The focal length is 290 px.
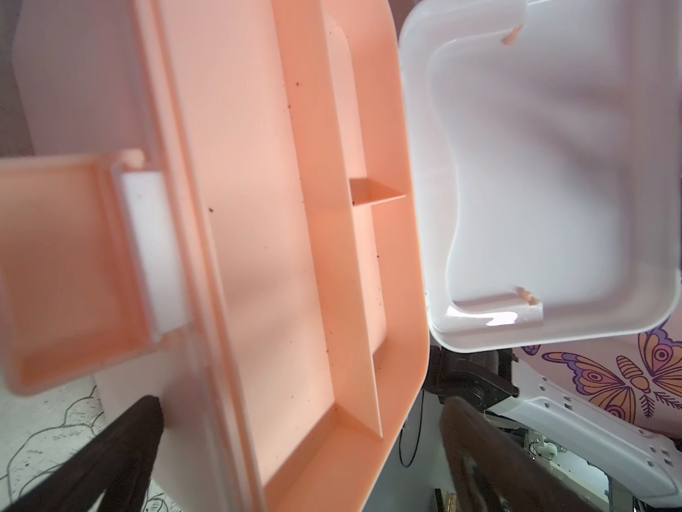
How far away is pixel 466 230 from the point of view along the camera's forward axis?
0.665 feet

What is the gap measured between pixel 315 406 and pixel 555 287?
173mm

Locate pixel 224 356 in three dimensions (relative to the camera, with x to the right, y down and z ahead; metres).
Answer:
(-0.027, 0.022, 0.064)

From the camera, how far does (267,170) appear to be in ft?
0.382

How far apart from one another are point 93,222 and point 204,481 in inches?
2.73

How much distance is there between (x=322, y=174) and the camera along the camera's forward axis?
0.124 metres

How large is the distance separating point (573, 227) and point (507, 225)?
1.52 inches

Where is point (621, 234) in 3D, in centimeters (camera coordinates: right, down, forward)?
(17.2, -1.3, 20.2)

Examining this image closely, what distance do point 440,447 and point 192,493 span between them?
73.3 centimetres

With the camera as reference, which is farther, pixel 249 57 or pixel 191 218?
pixel 249 57

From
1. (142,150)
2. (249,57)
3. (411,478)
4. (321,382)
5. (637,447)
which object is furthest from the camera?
(411,478)

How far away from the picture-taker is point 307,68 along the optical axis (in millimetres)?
112

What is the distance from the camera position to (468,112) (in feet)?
0.629

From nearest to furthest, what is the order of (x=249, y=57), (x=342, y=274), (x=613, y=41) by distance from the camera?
(x=249, y=57) → (x=342, y=274) → (x=613, y=41)

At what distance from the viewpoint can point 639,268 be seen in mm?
202

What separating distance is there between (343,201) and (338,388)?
0.336ft

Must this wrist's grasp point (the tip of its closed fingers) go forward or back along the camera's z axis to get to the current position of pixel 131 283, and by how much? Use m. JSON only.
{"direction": "back", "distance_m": 0.040}

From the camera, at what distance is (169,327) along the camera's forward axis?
56mm

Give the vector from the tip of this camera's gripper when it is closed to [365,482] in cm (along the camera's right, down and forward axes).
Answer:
(2.4, 5.9, 5.5)

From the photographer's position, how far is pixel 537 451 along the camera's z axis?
411 millimetres

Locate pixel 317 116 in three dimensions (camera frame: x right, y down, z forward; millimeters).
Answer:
(-10, -54, 117)

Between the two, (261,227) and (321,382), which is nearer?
(261,227)

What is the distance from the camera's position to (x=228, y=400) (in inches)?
2.54

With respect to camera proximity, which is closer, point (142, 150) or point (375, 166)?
point (142, 150)

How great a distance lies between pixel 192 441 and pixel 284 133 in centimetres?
11.0

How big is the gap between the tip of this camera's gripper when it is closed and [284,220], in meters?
0.072

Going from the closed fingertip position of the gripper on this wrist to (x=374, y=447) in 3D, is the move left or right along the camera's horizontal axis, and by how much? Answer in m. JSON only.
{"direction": "right", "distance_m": 0.030}
